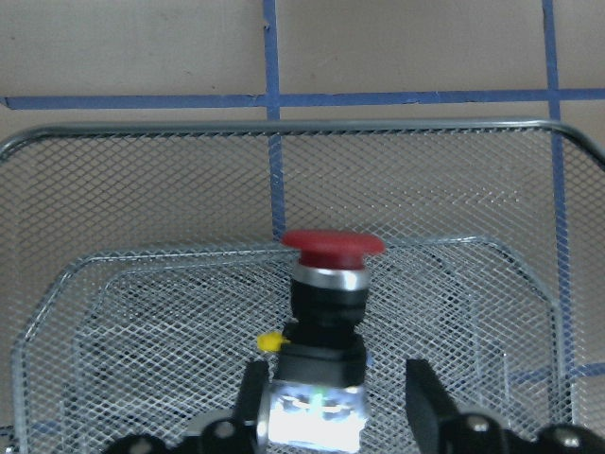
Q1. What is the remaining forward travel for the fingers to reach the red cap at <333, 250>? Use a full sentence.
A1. Ignoring sideways offset, the red cap at <333, 250> is ahead of the fingertips along the gripper's pointing direction by 2.6 inches.

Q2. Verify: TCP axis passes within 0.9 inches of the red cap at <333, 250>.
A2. nope

